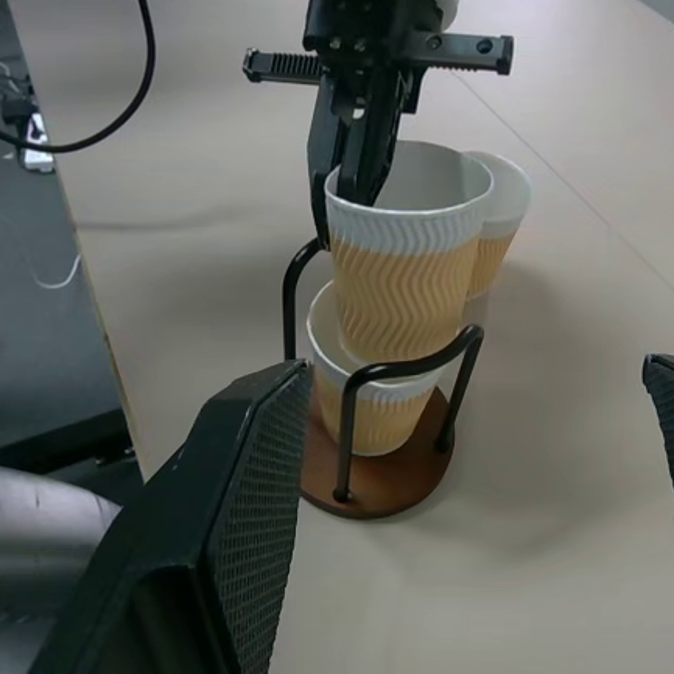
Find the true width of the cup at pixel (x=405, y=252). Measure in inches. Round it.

My estimate is 2 in.

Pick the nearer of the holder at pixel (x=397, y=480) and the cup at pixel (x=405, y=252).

the cup

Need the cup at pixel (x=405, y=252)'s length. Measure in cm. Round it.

I make the cup at pixel (x=405, y=252) about 10 cm.

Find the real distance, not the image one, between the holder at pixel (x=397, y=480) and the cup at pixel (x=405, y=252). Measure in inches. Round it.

It's about 6 in.

